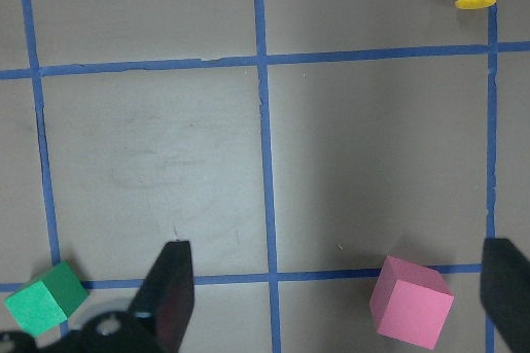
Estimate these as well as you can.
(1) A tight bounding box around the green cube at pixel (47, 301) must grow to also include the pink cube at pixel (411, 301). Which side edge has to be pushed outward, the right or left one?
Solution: Right.
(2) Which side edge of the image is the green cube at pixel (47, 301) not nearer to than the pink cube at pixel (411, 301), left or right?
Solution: Right.
